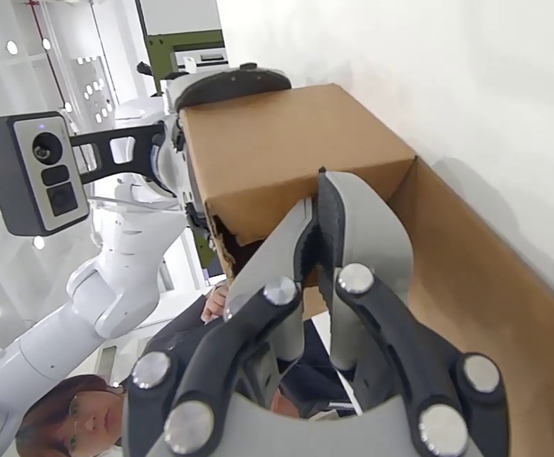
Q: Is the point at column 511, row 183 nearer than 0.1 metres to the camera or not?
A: Yes
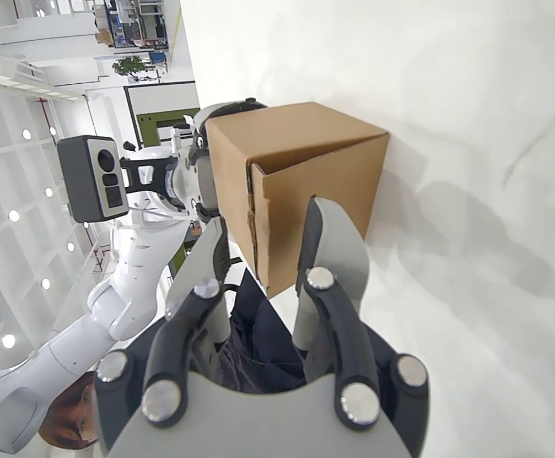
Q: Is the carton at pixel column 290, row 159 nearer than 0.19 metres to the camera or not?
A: Yes
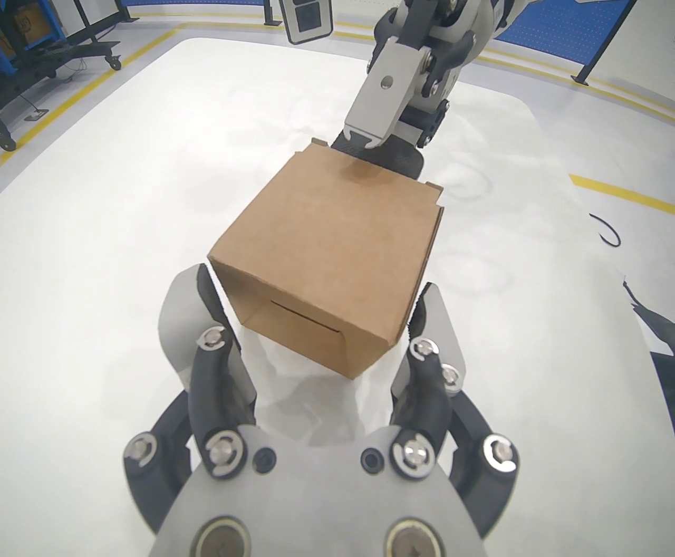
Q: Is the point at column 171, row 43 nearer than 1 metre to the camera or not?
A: No
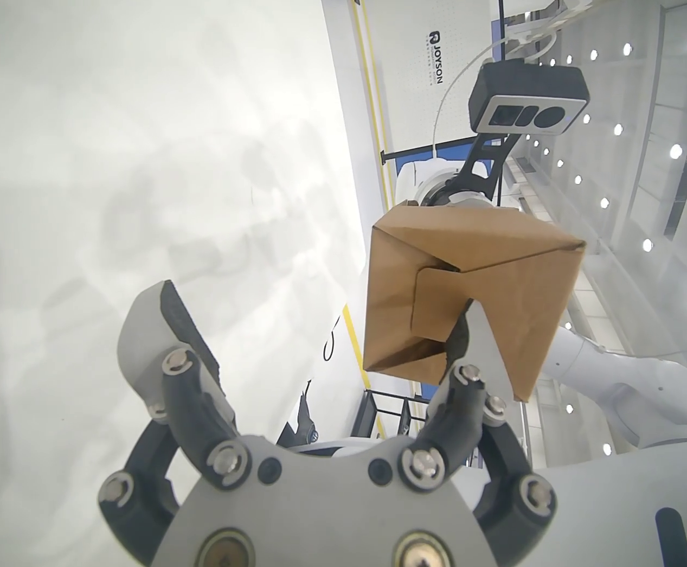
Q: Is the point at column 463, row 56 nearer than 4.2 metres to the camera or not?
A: Yes
